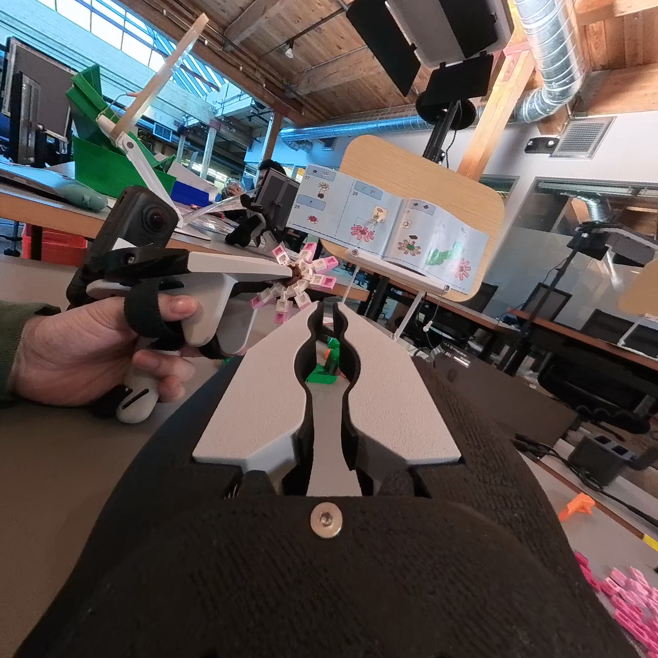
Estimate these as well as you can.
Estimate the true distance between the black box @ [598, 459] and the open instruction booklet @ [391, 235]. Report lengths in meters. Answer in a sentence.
They're about 0.46 m apart.

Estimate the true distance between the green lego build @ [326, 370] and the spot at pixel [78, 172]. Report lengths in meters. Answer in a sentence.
They're about 0.76 m apart.

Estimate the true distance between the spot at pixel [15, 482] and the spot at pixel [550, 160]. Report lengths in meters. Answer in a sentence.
They're about 4.63 m apart.

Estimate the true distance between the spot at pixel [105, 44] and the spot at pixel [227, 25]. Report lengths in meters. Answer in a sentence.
They're about 2.04 m apart.

